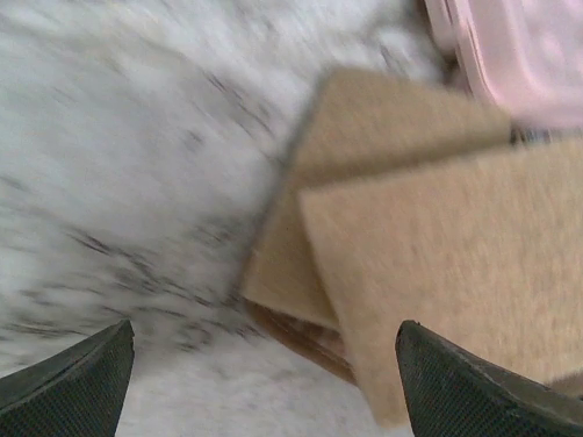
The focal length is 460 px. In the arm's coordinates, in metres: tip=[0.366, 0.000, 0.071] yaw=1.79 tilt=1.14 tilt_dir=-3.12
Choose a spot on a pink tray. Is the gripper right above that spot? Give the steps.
Pink tray: pixel (531, 51)
Going straight down, the gripper lands at: (205, 350)
Offset right in the image ≈ 0.152 m
Offset up in the image ≈ 0.156 m
Image right, in the arm's axes = (cos(yaw), sin(yaw)) = (cos(1.79), sin(1.79)) = (-0.217, 0.976)
Image up, in the arm's axes = (-sin(yaw), cos(yaw)) = (-0.976, -0.217)
Move = offset right × image right + offset up × image up = 0.152 × (-0.217, 0.976) + 0.156 × (-0.976, -0.217) = (-0.185, 0.114) m
Target = tip + move = (0.366, 0.000) + (-0.185, 0.114) = (0.181, 0.114) m
Length of the move = √((-0.185)² + 0.114²) = 0.217 m
Lined up (within 0.02 m)? 0.217 ≥ 0.02, so no
